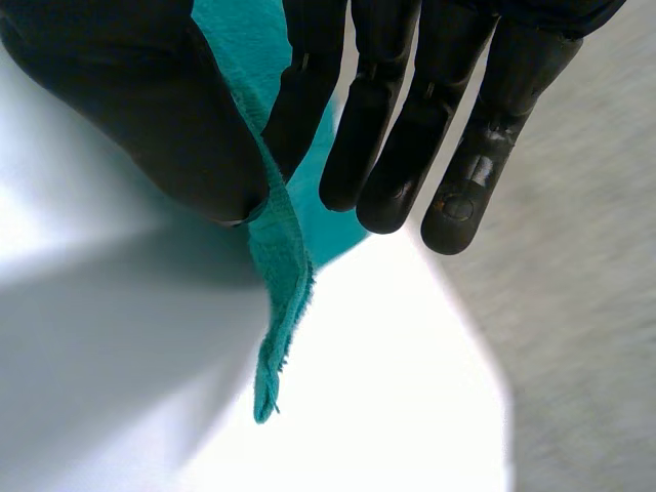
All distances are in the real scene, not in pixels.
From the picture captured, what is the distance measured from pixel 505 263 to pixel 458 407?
238mm

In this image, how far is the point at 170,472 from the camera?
0.175 metres

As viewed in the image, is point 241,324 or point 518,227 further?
point 518,227

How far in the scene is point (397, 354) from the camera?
15.20 inches

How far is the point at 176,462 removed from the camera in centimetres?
17.9

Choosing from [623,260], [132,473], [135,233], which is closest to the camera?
[132,473]

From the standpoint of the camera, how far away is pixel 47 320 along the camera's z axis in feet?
0.547

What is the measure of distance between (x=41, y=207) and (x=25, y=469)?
0.110 m

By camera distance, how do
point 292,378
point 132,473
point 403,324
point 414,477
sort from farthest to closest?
1. point 403,324
2. point 414,477
3. point 292,378
4. point 132,473

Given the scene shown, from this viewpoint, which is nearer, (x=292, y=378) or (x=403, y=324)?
(x=292, y=378)

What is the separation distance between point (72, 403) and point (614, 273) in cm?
60.7

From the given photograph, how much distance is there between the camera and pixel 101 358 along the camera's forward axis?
17.6cm

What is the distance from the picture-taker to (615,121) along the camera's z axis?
1.619 feet

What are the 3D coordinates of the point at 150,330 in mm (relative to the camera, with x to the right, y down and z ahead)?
(-87, 44, 200)

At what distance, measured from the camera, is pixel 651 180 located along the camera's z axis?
49.1 centimetres

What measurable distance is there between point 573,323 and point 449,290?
0.172m

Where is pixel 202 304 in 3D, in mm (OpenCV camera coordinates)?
(-70, 36, 232)

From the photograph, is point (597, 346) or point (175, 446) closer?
point (175, 446)

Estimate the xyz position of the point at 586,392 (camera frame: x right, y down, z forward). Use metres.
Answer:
(0.375, 0.214, 0.572)

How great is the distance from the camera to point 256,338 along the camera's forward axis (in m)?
0.253

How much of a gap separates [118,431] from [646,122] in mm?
610

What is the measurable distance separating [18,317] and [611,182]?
60.8 centimetres

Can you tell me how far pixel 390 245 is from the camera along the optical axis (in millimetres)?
515
